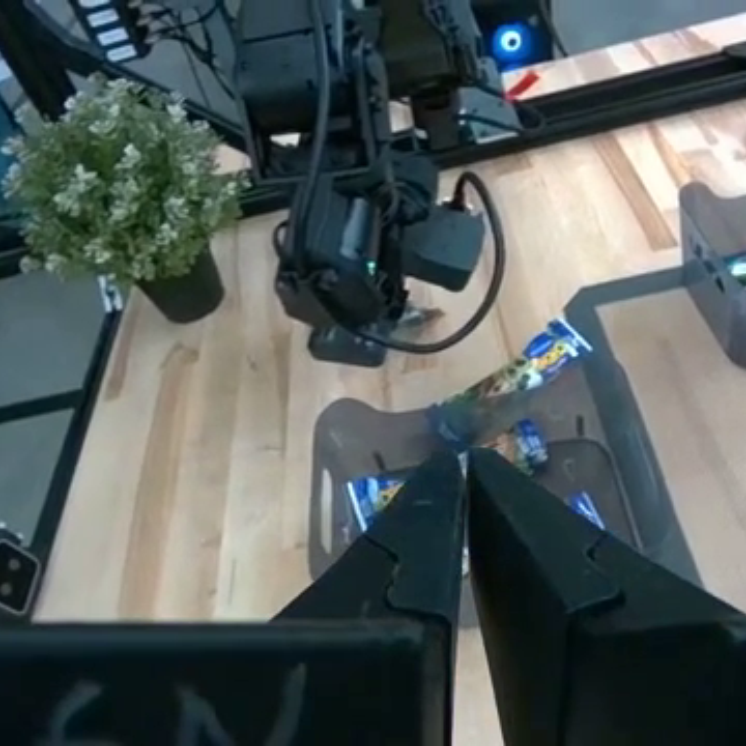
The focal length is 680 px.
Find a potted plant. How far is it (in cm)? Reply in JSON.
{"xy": [117, 187], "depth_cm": 50.7}
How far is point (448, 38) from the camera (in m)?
0.63
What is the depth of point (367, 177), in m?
0.38
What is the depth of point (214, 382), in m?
0.60
